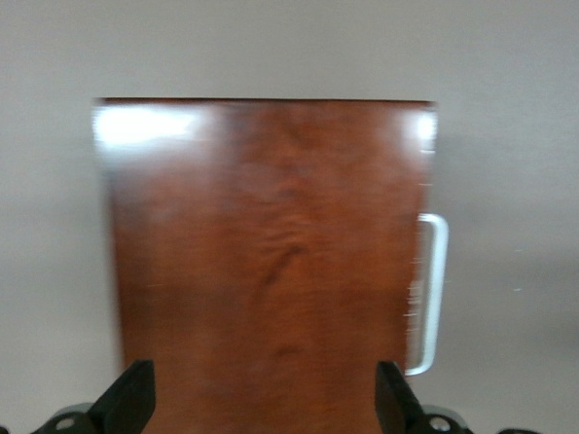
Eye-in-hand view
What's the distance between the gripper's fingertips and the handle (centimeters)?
~42.7 cm

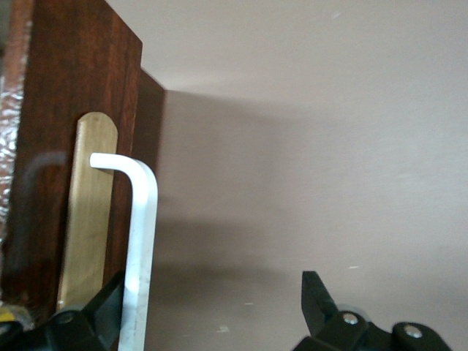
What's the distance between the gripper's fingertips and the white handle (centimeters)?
~7.9 cm

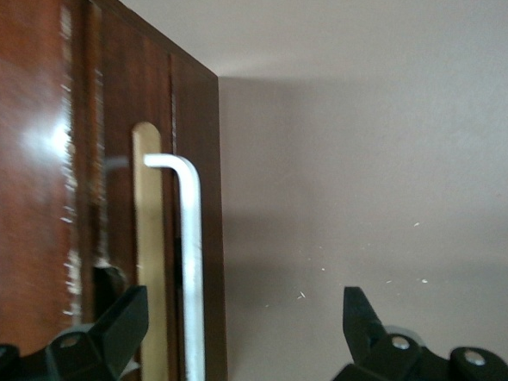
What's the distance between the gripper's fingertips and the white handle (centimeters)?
~7.9 cm

